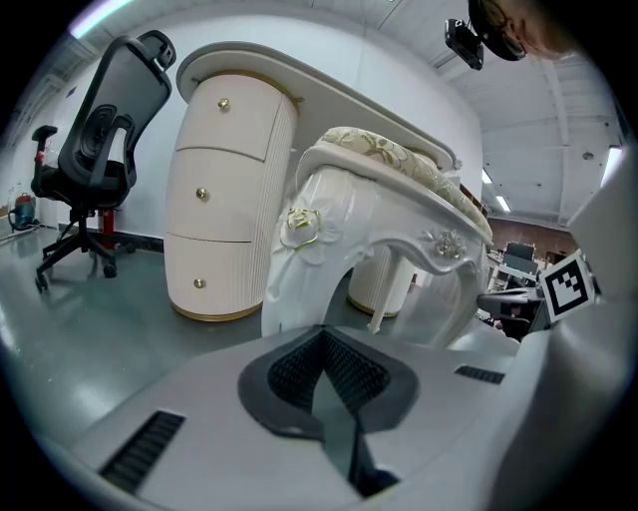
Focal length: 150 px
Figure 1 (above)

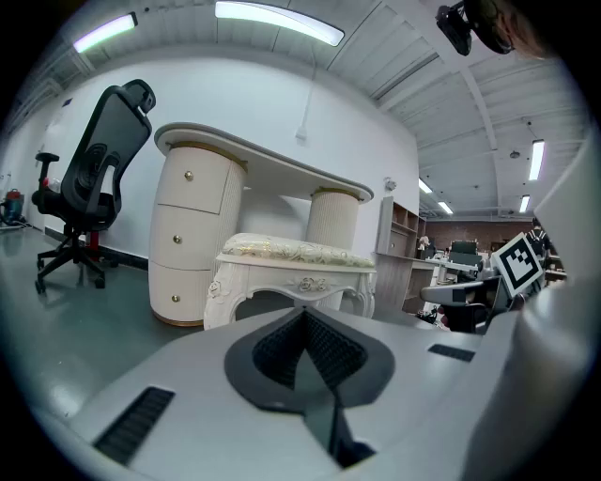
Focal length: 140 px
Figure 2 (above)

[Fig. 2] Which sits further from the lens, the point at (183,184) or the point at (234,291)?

point at (183,184)

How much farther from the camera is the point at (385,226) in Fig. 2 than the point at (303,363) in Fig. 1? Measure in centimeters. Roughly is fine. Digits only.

138

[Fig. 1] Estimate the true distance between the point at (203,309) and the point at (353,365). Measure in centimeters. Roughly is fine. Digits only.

46

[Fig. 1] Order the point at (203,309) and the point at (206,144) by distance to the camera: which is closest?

point at (206,144)

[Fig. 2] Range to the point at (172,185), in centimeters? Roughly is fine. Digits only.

36

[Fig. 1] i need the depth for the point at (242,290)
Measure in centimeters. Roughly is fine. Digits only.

40

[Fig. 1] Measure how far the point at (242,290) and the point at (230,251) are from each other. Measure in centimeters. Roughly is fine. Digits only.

12

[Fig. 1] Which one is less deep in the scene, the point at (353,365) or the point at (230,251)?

point at (353,365)

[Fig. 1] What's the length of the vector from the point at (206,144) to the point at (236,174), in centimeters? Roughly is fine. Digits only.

11

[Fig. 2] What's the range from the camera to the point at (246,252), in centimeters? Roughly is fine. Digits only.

20

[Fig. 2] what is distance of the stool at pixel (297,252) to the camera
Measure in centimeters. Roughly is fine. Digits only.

23

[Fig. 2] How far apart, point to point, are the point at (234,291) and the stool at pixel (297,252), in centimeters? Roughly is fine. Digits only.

12

